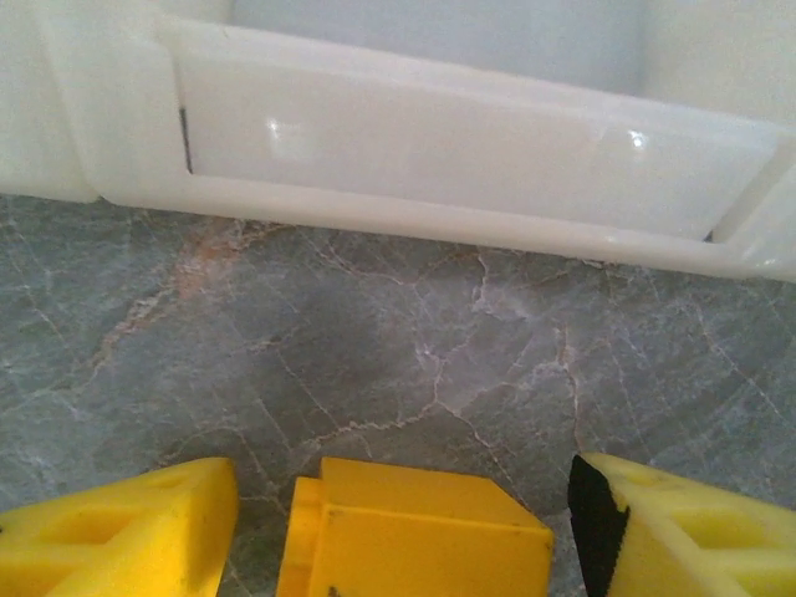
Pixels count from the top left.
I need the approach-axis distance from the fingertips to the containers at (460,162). about 0.007 m
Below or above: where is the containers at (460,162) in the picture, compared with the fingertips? above
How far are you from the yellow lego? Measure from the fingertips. about 0.016 m
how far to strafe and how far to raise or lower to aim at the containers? right: 0.009 m, then up: 0.058 m
